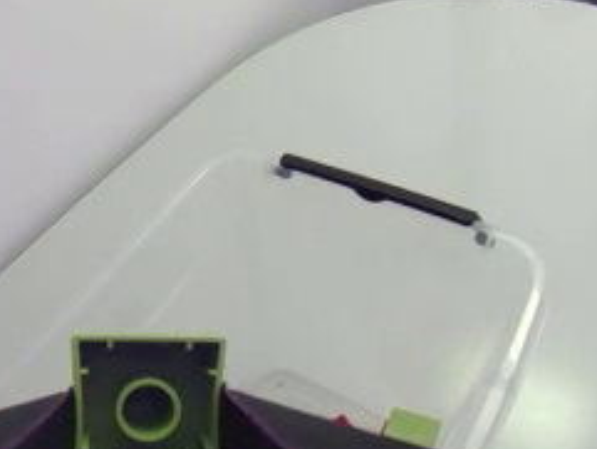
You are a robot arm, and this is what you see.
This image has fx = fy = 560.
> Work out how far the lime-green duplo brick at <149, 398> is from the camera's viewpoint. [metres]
Estimated at 0.109 m.
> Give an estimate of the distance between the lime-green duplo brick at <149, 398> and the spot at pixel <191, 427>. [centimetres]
roughly 1.1 cm
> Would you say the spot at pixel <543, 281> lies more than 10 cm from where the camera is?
Yes
